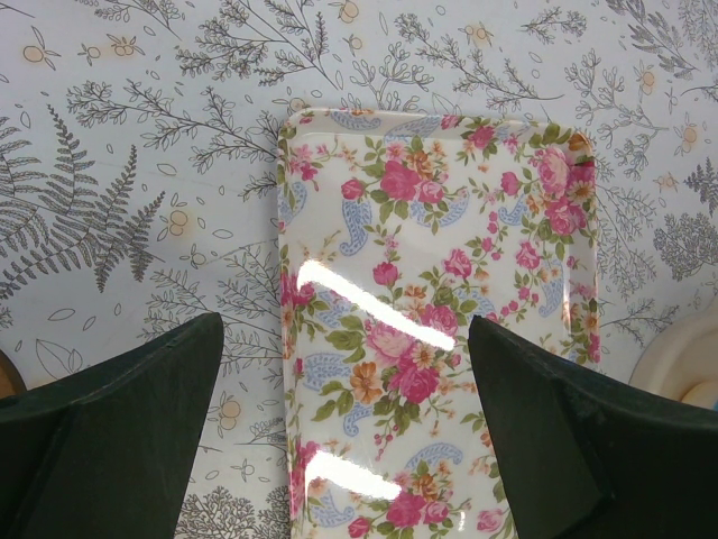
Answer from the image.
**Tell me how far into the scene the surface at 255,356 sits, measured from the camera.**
It's about 0.25 metres away.

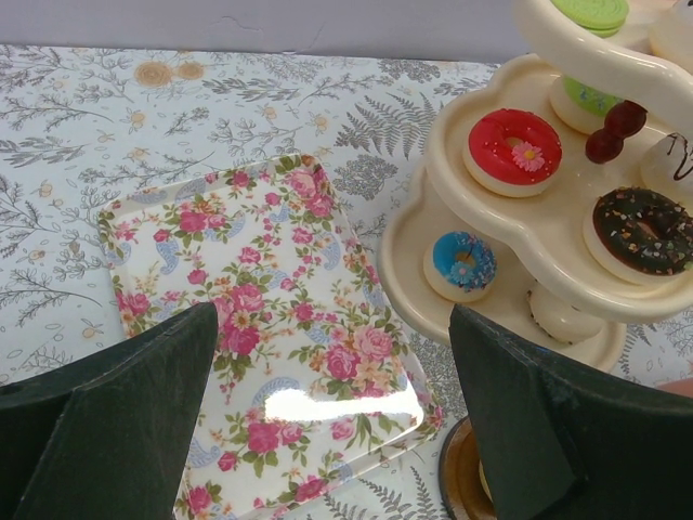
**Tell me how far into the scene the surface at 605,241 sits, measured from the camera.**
It's about 0.27 metres away.

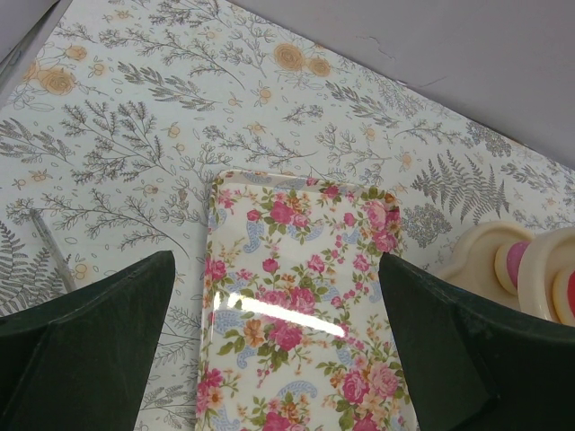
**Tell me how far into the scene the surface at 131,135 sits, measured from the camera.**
It's about 0.35 metres away.

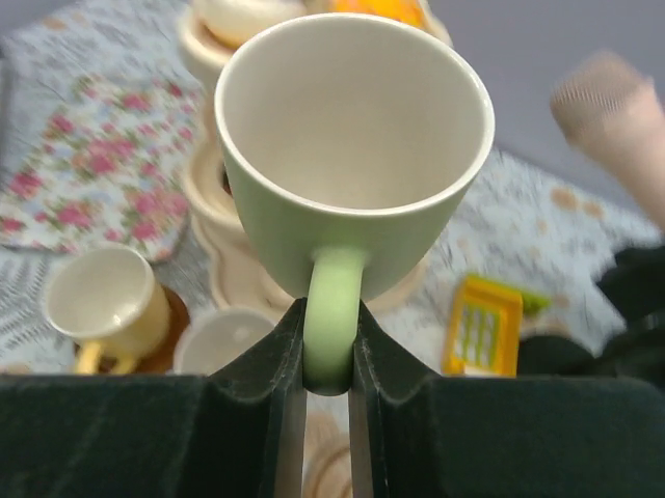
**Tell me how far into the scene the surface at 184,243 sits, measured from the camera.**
It's about 0.47 metres away.

